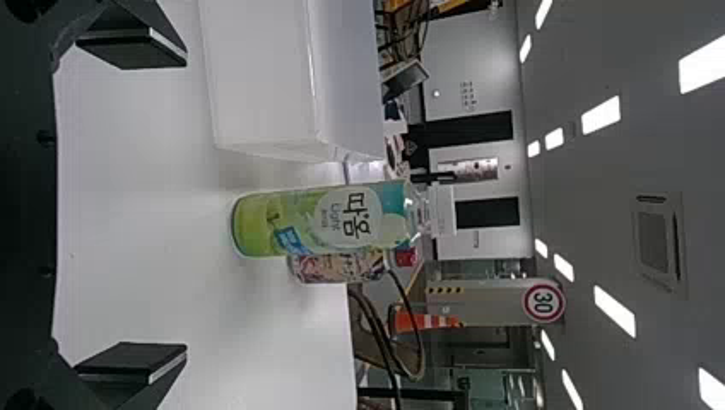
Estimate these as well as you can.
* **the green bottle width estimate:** 5.5 cm
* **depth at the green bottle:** 29.6 cm
